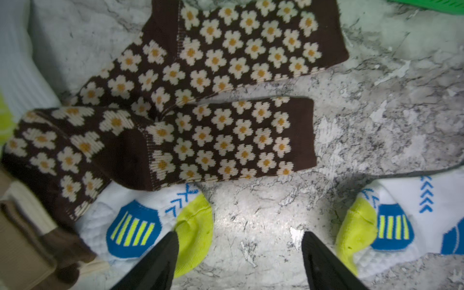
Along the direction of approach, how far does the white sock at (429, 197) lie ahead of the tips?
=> That'd be 7.2 cm.
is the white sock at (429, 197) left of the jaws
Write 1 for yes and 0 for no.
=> 0
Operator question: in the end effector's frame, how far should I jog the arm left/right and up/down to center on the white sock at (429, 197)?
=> Move the gripper 21.1 cm right and 3.8 cm down.
